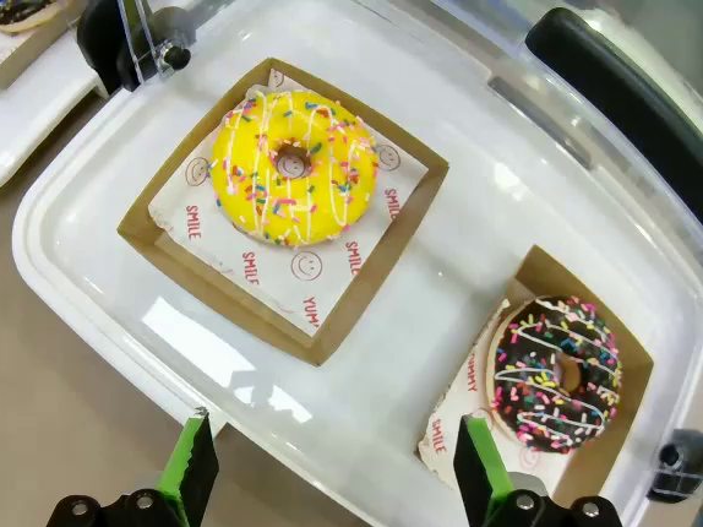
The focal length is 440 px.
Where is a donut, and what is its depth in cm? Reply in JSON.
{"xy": [295, 159], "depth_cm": 24.4}
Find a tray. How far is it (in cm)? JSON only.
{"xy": [342, 422], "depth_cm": 23.7}
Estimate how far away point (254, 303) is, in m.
0.238
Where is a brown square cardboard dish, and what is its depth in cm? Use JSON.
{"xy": [228, 299], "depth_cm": 23.6}
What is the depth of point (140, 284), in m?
0.234
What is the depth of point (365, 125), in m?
0.253
